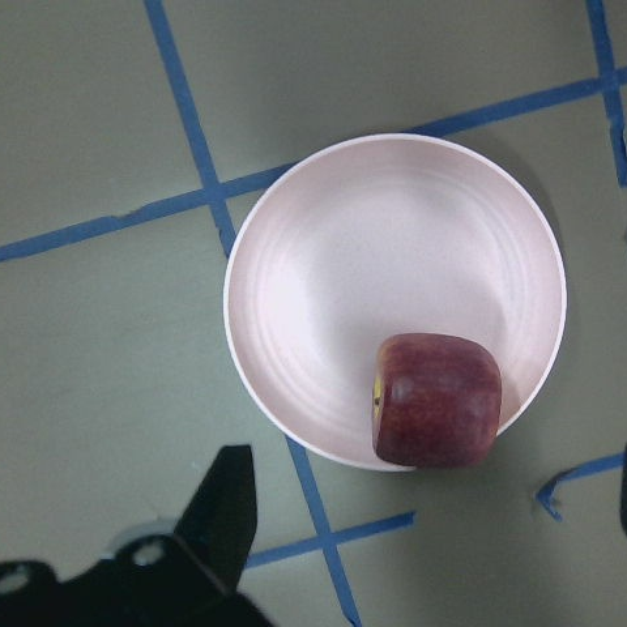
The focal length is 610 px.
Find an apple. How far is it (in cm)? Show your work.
Position in the image: (436, 404)
Edges: (436, 333), (436, 466)
Size in pixels = 466 - 333 = 133 px
True size ≈ 7.1 cm
Depth = focal length * true size / size in pixels = 610 * 7.1 / 133 = 32.6 cm
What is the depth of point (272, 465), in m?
0.40
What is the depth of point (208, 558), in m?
0.11
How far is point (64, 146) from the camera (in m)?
0.35
